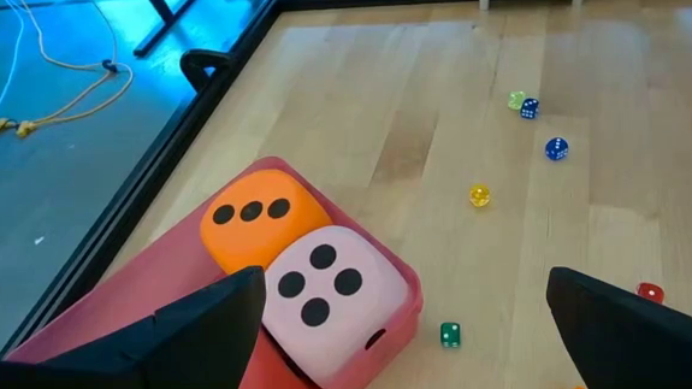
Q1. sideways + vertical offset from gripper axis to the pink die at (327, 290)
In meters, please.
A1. left: 0.034 and down: 0.070

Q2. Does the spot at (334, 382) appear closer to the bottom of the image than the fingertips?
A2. yes

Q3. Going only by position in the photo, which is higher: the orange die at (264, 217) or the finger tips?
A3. the orange die at (264, 217)

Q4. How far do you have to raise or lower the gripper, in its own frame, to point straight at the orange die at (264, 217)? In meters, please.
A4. down: 0.043

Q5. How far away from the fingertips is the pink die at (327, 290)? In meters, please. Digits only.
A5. 0.138

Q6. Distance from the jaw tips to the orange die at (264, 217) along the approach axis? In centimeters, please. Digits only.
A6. 17.0

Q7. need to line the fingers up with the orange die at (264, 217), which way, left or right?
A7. left

